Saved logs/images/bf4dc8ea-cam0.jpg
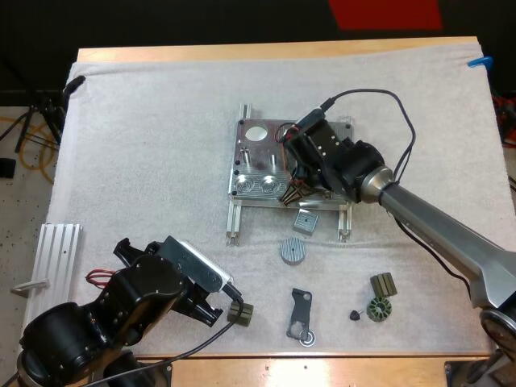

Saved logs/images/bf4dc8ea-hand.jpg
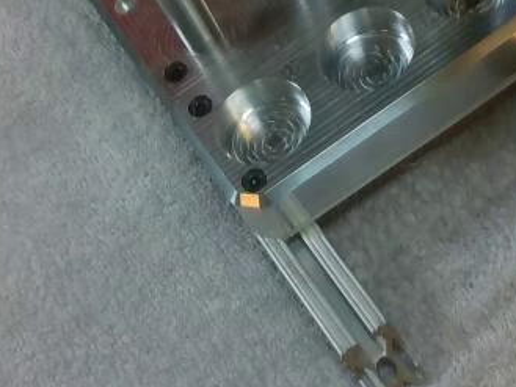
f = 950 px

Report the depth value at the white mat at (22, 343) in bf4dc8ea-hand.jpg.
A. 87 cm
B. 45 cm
B. 45 cm
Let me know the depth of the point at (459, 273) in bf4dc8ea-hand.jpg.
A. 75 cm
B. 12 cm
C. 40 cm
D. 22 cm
C. 40 cm
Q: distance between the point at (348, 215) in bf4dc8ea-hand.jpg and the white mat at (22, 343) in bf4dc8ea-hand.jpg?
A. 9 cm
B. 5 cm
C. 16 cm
C. 16 cm
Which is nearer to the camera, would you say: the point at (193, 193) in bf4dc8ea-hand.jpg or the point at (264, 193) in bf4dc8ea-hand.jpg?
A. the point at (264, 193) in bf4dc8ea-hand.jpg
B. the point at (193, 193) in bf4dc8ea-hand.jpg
A. the point at (264, 193) in bf4dc8ea-hand.jpg
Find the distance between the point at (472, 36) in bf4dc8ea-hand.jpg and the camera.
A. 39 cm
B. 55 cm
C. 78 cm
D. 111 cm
A. 39 cm
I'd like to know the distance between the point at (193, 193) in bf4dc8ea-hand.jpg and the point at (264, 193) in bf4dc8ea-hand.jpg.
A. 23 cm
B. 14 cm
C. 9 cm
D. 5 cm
C. 9 cm
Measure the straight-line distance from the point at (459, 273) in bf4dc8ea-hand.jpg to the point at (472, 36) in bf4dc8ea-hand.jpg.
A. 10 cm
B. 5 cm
A. 10 cm
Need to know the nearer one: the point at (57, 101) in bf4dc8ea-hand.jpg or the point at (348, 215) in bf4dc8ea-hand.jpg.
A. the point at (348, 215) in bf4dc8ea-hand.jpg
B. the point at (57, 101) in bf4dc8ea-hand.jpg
A. the point at (348, 215) in bf4dc8ea-hand.jpg
